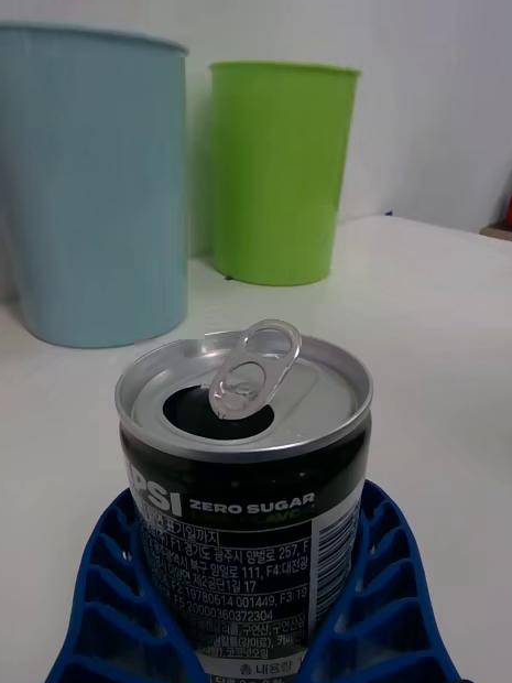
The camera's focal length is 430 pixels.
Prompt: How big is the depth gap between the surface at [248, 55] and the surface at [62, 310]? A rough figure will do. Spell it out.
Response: seventeen centimetres

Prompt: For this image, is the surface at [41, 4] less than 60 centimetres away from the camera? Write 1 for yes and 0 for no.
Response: 1

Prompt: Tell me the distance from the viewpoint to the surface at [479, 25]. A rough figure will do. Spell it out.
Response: eighty-three centimetres

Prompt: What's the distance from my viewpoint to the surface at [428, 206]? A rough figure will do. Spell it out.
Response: ninety-nine centimetres

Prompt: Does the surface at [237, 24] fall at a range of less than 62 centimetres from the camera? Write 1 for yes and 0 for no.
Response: 1

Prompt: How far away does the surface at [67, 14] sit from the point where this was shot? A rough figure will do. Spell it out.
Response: thirty-eight centimetres

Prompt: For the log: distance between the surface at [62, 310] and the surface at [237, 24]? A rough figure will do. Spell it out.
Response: thirty-nine centimetres

